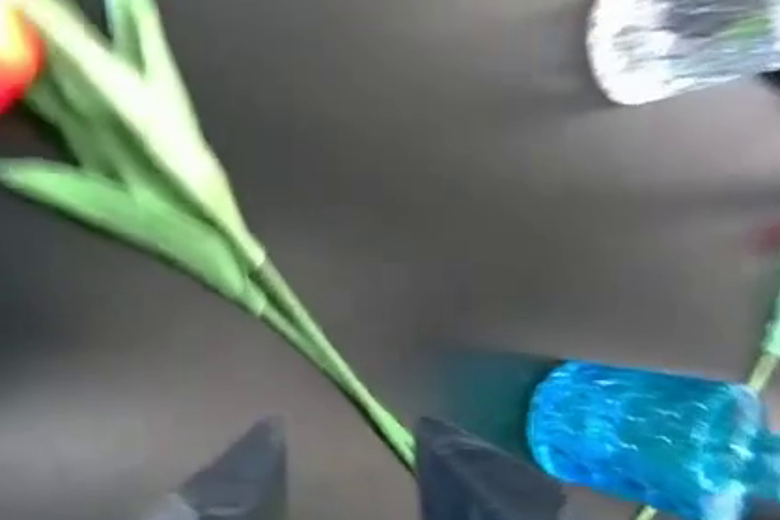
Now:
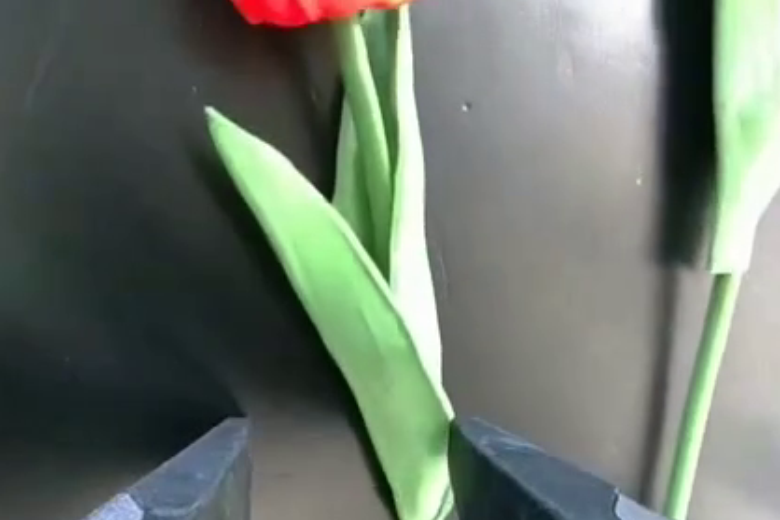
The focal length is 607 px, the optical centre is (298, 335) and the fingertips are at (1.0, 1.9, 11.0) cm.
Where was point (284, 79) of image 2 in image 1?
[13, 122]
